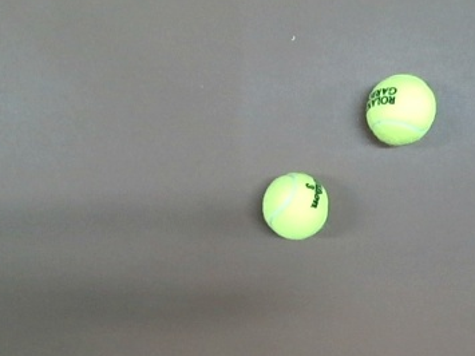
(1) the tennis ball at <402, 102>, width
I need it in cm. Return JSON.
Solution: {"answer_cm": 6.5}
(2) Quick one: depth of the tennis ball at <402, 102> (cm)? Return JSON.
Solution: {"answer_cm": 48.3}
